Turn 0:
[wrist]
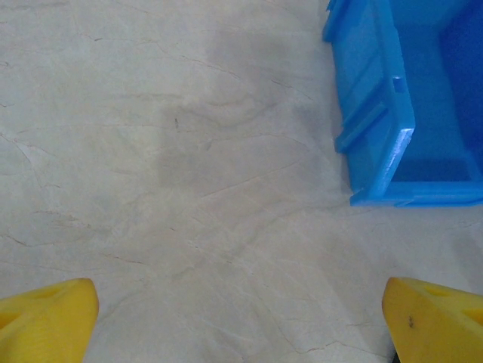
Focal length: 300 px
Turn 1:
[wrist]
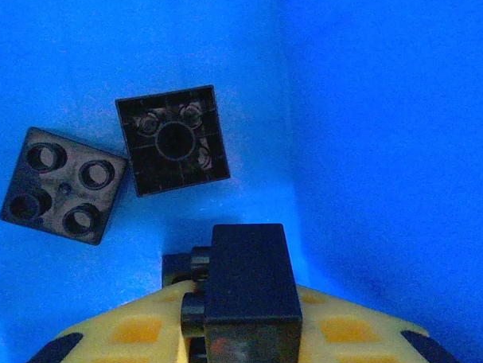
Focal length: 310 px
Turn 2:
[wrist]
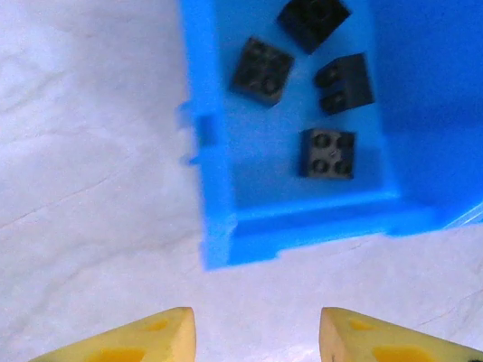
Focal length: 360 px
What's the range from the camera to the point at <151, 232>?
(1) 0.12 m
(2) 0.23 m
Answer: 2
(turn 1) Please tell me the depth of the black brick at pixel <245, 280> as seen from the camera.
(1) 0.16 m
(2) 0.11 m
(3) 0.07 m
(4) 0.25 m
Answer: 3
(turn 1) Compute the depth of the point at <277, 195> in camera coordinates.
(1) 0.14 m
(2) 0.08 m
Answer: 1
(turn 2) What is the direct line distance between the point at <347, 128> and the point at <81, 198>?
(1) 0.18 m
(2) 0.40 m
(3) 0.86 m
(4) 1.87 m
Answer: 1
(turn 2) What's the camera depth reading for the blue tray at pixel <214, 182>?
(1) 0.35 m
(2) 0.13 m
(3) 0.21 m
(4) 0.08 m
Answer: 2
